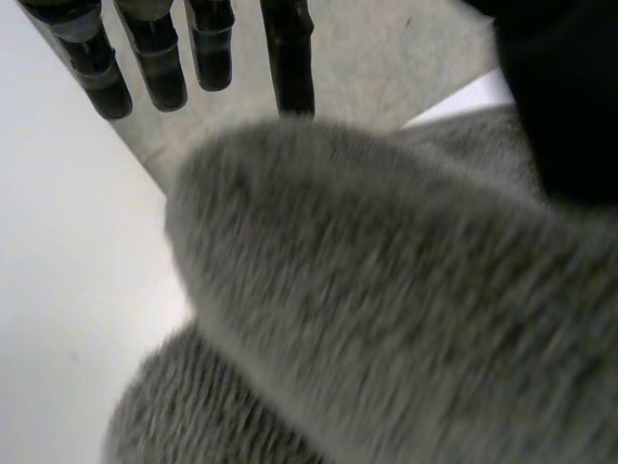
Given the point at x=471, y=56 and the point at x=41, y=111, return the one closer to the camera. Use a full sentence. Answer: In the depth comparison of the point at x=471, y=56 and the point at x=41, y=111, the closer one is the point at x=41, y=111.
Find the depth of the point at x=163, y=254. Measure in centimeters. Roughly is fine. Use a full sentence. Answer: In this image, the depth of the point at x=163, y=254 is roughly 44 centimetres.
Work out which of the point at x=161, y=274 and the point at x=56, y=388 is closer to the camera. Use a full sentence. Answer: Of the point at x=161, y=274 and the point at x=56, y=388, the one in front from the camera's view is the point at x=56, y=388.
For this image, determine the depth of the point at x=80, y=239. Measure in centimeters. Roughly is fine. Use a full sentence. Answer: The estimated depth of the point at x=80, y=239 from the camera is 35 centimetres.
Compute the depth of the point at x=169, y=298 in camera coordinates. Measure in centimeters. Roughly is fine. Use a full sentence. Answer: Judging by eye, the point at x=169, y=298 is 41 centimetres from the camera.
